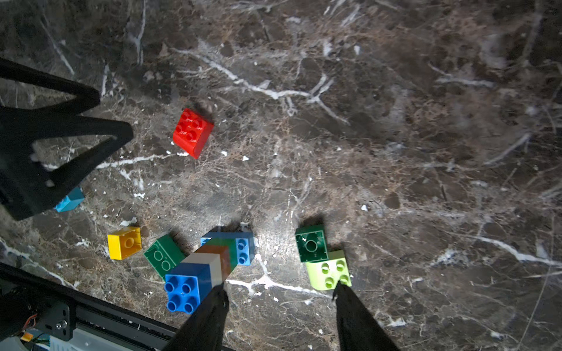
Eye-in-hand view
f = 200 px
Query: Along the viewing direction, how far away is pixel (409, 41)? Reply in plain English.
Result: Pixel (409, 41) has a depth from the camera of 19.6 cm.
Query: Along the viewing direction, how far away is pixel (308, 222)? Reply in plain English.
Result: Pixel (308, 222) has a depth from the camera of 23.8 cm.
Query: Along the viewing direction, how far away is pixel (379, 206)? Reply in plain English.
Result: Pixel (379, 206) has a depth from the camera of 22.0 cm.
